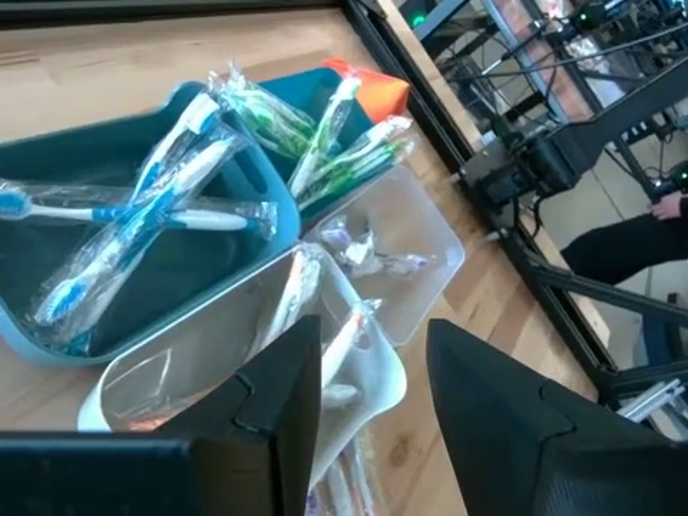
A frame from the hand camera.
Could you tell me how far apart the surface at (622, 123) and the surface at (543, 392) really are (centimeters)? 67.3 cm
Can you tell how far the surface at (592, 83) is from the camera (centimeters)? 163.8 cm
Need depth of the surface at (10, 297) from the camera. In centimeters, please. 26.7 cm
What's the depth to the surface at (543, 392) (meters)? 0.069 m
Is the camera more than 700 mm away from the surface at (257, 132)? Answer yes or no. no
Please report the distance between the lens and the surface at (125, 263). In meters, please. 0.292 m
